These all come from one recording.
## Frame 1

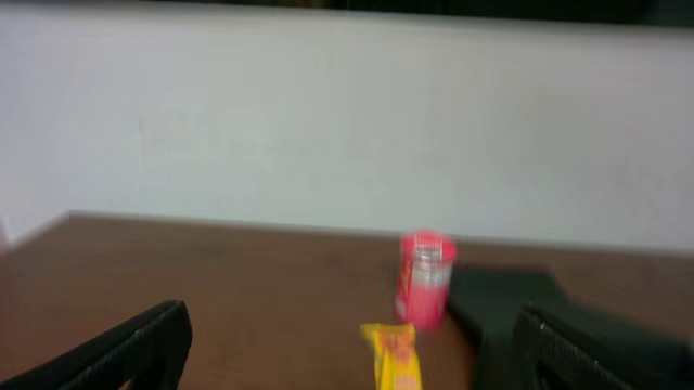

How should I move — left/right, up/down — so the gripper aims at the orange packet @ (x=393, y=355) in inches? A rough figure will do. Go 2 in to the right and 9 in down.
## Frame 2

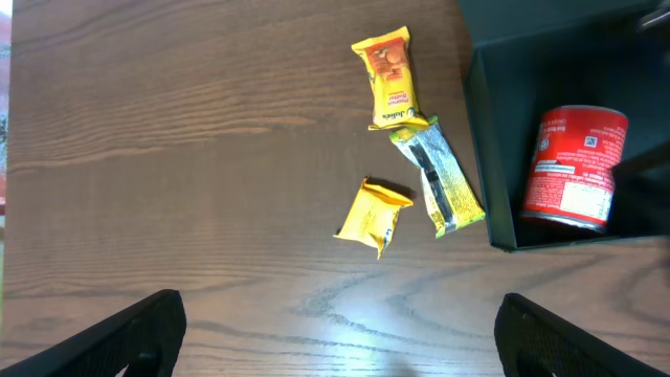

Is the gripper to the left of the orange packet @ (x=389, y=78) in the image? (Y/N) Y
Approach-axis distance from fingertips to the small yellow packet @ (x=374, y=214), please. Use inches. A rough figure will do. 9 in ahead.
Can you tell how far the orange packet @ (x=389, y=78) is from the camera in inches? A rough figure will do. Maybe 14 in.
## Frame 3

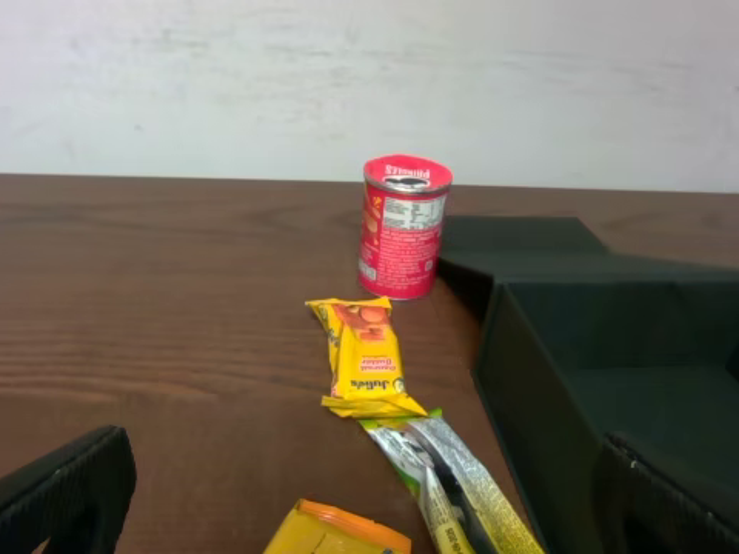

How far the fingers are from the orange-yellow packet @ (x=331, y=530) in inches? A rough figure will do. Approximately 6 in.
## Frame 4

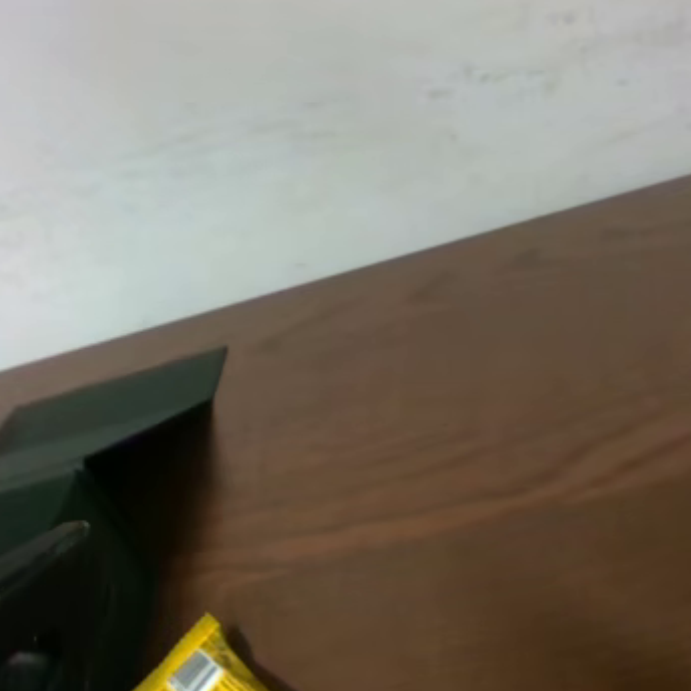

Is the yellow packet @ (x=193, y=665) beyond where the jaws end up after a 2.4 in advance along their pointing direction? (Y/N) Y
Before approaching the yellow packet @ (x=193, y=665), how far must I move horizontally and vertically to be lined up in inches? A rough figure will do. It needs 4 in to the left and 7 in down.
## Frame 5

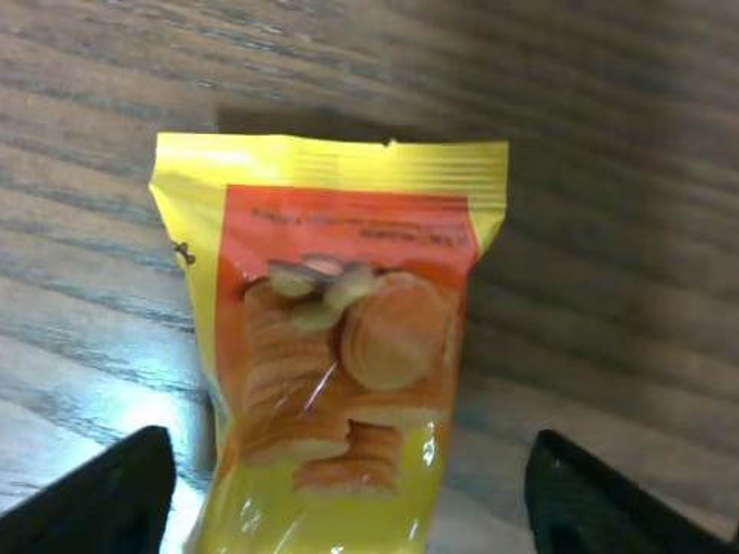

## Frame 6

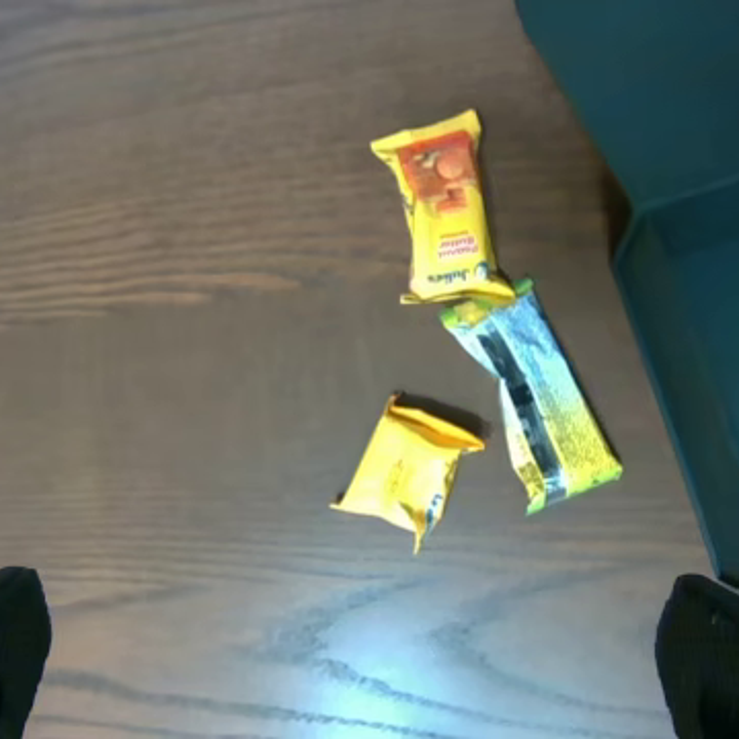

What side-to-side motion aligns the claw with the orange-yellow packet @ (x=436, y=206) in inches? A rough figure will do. About 2 in to the right, I think.
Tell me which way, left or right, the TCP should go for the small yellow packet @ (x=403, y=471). Right!
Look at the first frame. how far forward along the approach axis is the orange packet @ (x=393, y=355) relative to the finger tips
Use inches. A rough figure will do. 7 in from the fingertips.
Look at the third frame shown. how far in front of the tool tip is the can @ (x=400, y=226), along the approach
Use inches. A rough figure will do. Roughly 12 in ahead of the tips.
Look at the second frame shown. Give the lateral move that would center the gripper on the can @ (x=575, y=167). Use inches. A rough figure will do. That's 8 in to the right.
